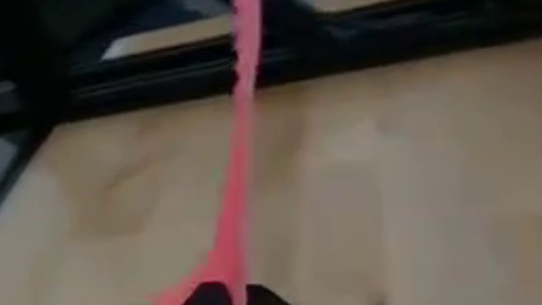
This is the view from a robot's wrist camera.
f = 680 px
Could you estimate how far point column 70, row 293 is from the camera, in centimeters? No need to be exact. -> About 34cm.
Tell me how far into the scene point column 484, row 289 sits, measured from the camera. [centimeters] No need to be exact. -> Estimated at 29cm.
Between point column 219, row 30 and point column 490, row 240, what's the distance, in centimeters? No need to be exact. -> Best guess: 37cm.
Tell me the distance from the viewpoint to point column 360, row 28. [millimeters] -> Estimated at 502mm.
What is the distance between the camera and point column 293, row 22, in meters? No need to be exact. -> About 0.50m.
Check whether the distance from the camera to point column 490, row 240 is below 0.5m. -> Yep
